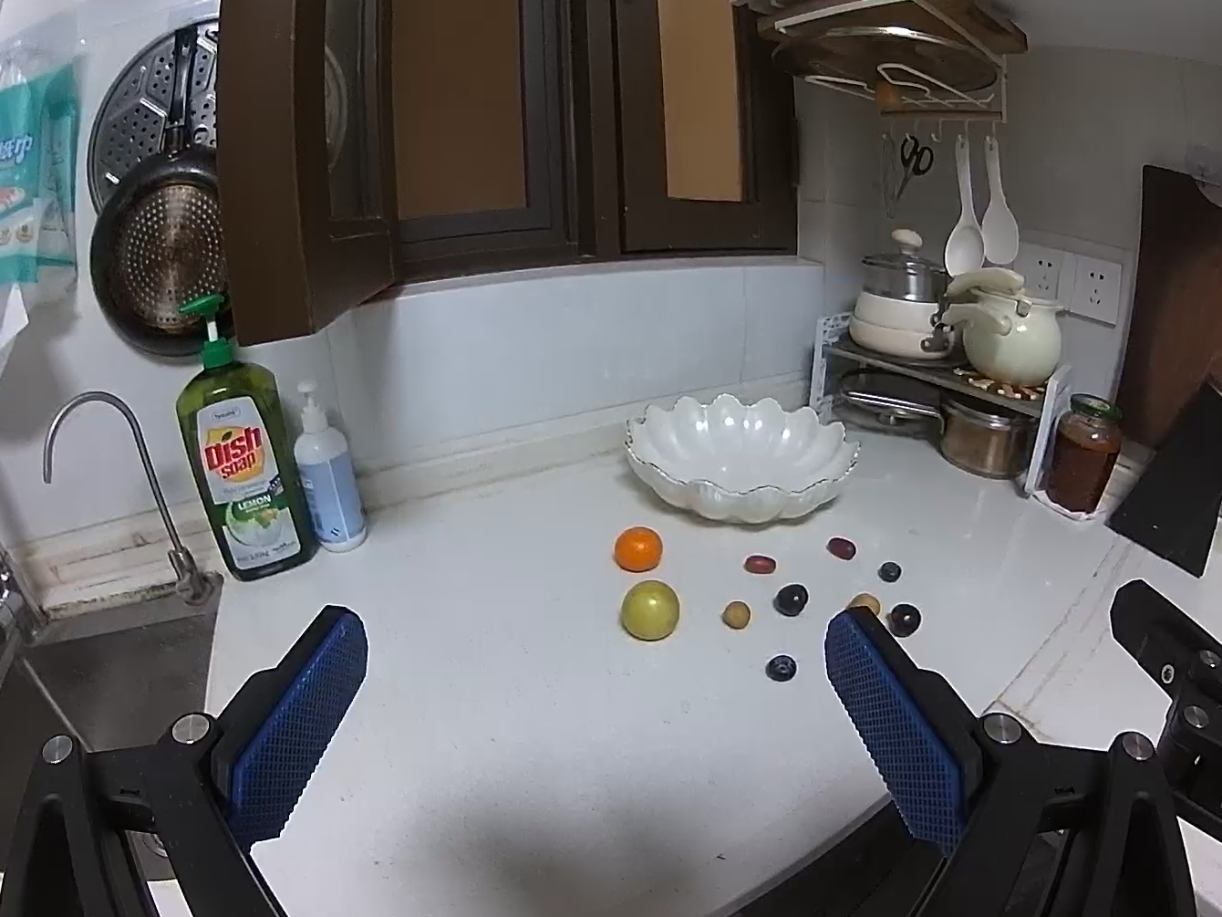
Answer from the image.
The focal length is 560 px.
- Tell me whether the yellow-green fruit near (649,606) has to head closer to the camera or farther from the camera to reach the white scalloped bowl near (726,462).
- farther
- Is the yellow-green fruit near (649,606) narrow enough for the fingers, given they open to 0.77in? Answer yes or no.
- no
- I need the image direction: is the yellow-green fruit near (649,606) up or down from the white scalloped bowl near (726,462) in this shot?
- down
